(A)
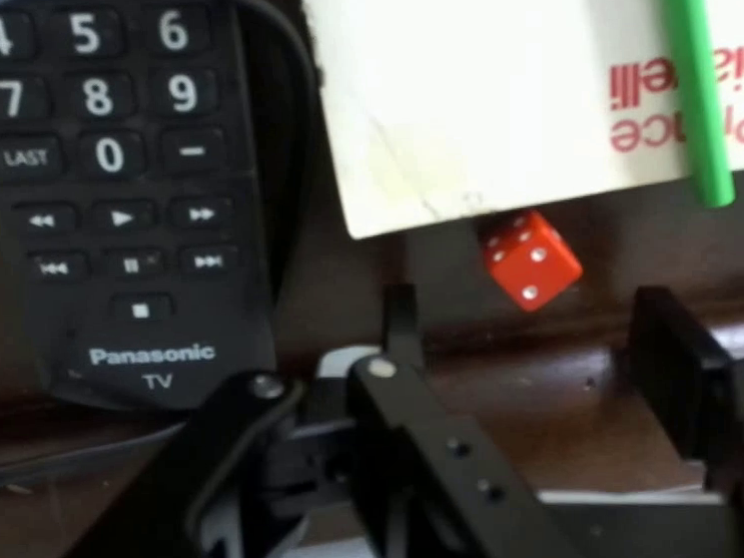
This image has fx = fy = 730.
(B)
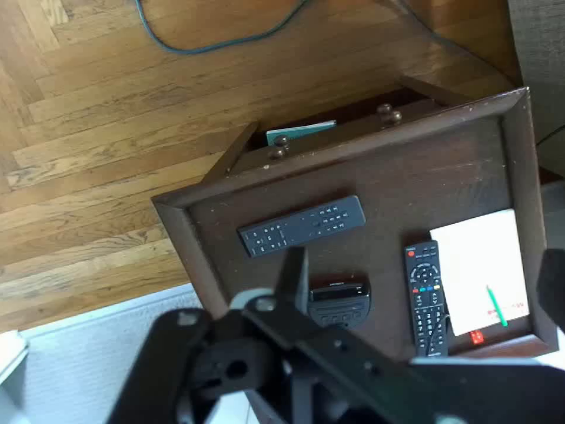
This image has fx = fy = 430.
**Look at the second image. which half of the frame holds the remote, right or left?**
Right

